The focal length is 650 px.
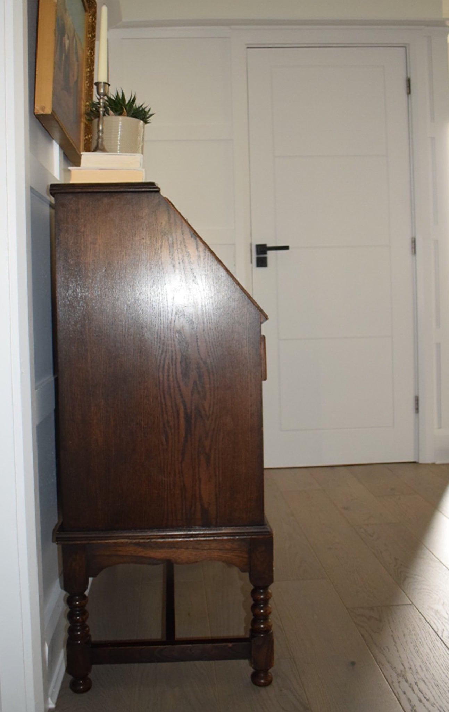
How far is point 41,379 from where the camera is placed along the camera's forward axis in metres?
1.43

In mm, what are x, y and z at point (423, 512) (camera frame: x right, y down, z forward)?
(777, 610, 2529)

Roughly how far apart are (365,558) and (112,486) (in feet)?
3.64

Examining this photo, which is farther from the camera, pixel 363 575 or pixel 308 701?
pixel 363 575

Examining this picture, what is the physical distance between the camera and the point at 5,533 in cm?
110

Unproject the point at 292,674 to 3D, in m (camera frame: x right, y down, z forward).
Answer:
(0.15, 0.70, 1.42)

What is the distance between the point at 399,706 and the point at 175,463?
0.66 meters

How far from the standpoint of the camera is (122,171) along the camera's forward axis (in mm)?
1374

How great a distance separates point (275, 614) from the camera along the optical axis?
1721mm

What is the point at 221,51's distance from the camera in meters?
3.16

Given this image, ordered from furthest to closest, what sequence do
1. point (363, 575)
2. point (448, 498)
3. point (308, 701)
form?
point (448, 498), point (363, 575), point (308, 701)

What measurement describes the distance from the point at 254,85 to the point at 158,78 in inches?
18.5

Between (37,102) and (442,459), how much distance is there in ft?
8.79

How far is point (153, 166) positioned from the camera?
3158mm

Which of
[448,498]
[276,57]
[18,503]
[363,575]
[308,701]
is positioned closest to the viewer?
[18,503]

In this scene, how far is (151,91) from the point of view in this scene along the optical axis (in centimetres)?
315

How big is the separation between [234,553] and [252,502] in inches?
4.5

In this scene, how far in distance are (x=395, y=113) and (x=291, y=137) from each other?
0.54m

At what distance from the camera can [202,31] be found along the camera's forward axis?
3145mm

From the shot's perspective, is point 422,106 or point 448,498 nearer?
point 448,498

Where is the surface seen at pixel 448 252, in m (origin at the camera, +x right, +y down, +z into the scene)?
(1.13, -0.52, 3.27)

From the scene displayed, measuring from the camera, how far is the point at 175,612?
5.70 feet
